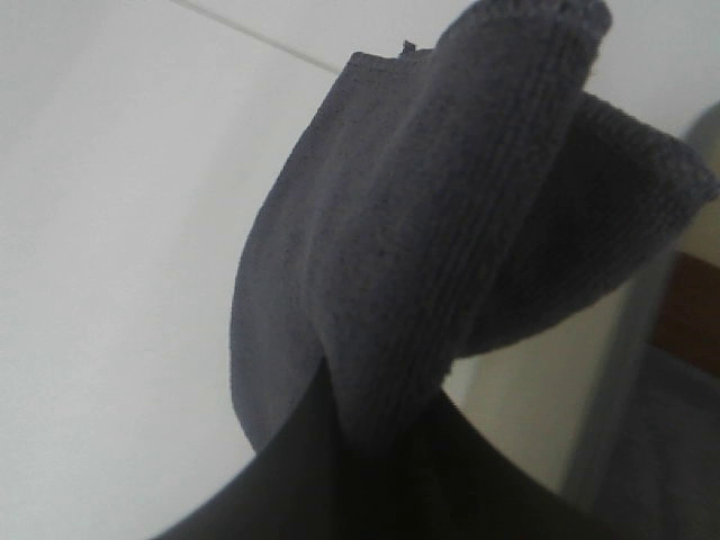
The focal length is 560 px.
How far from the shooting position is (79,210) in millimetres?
404

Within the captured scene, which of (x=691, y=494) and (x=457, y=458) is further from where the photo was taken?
(x=691, y=494)

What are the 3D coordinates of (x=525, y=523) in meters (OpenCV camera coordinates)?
(0.018, 0.030, 0.062)

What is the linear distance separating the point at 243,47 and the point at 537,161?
16.31 inches

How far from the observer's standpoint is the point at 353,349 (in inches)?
3.71

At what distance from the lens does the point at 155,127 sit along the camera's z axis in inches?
16.79

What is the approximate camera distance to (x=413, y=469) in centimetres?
8.1

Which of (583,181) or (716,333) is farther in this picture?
(716,333)

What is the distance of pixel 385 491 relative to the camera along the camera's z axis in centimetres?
9.3

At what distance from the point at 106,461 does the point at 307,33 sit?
1.156 feet

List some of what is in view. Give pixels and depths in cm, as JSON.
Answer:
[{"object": "towel", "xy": [450, 225], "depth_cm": 8.5}]

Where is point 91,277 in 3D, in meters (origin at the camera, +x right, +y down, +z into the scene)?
(-0.188, 0.019, 0.397)

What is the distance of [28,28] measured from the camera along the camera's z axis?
424 mm

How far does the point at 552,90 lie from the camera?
82 millimetres

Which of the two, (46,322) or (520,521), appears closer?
(520,521)

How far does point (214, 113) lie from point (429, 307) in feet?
1.27

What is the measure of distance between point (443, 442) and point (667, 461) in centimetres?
42.2

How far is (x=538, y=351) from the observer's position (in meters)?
0.44
